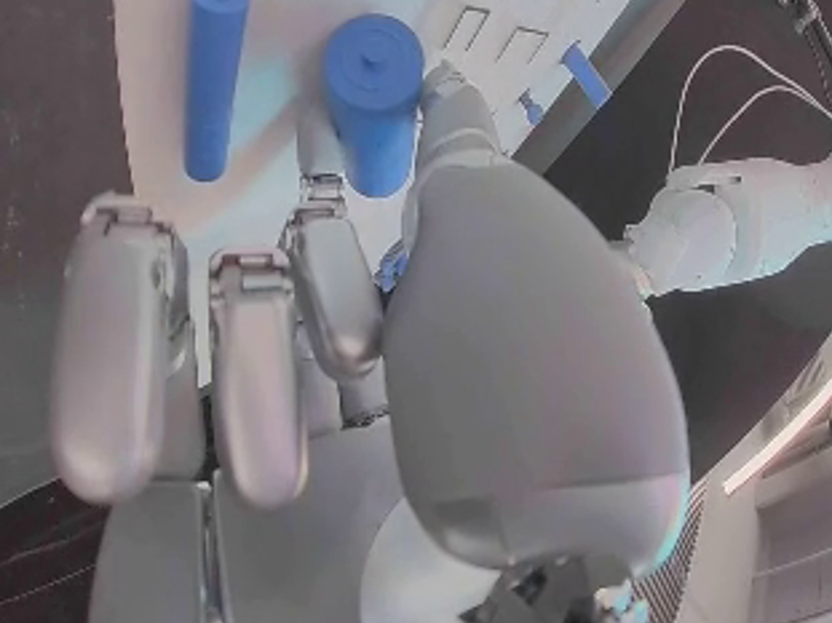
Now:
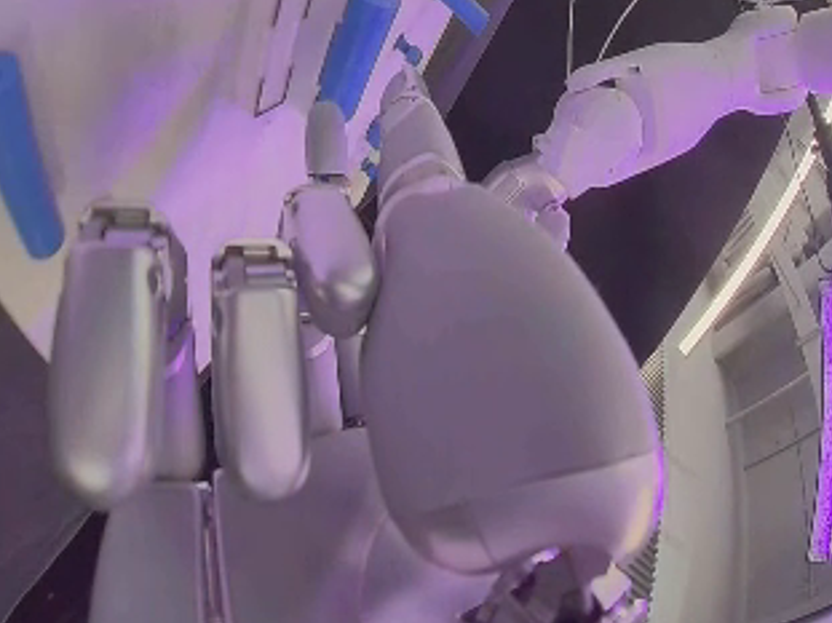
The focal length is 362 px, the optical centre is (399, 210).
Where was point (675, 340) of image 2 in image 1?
[720, 476]
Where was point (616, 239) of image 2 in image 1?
[684, 351]
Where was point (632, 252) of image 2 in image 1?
[697, 369]
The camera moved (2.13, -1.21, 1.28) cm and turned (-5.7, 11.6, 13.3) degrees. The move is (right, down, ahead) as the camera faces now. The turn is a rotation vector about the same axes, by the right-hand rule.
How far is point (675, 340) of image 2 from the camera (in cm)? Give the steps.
Match in image 1: (720, 476)
Lens distortion: too large to triangulate
Depth ≈ 192.8 cm
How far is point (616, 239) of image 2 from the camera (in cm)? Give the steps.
Match in image 1: (684, 351)
Lens distortion: too large to triangulate
Depth ≈ 100.2 cm
